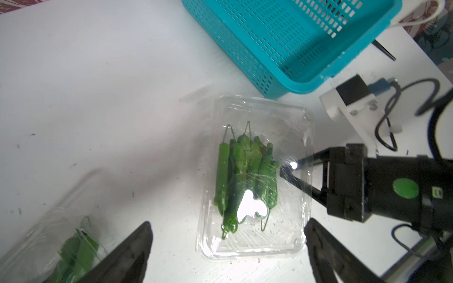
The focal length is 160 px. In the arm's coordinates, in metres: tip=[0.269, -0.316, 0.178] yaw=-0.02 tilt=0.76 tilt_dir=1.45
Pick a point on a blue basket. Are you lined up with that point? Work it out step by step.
Blue basket: at (290, 42)
Spot straight below the gripper: (217, 207)
Error right in the picture ≈ 0.152 m
Error up in the picture ≈ 0.299 m
Picture right, in the arm's axes = (cos(yaw), sin(yaw)) = (cos(-0.02), sin(-0.02)) = (1.000, -0.020)
Picture up, in the arm's axes = (-sin(yaw), cos(yaw)) = (0.020, 1.000)
Move = error right * picture right + error up * picture up = 0.152 * (1.000, -0.020) + 0.299 * (0.020, 1.000) = (0.158, 0.296) m
New position = tip + move = (0.269, -0.316) + (0.158, 0.296) = (0.427, -0.020) m
Length of the move = sqrt(0.158^2 + 0.296^2) = 0.336 m
Lined up (within 0.02 m)? 0.336 >= 0.02, so no
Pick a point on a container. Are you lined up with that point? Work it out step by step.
Container: at (265, 243)
Spot straight below the gripper: (217, 207)
Error right in the picture ≈ 0.077 m
Error up in the picture ≈ -0.053 m
Picture right, in the arm's axes = (cos(yaw), sin(yaw)) = (cos(-0.02), sin(-0.02)) = (1.000, -0.020)
Picture up, in the arm's axes = (-sin(yaw), cos(yaw)) = (0.020, 1.000)
Move = error right * picture right + error up * picture up = 0.077 * (1.000, -0.020) + (-0.053) * (0.020, 1.000) = (0.076, -0.055) m
New position = tip + move = (0.269, -0.316) + (0.076, -0.055) = (0.345, -0.371) m
Length of the move = sqrt(0.076^2 + (-0.055)^2) = 0.094 m
Lined up (within 0.02 m)? 0.094 >= 0.02, so no
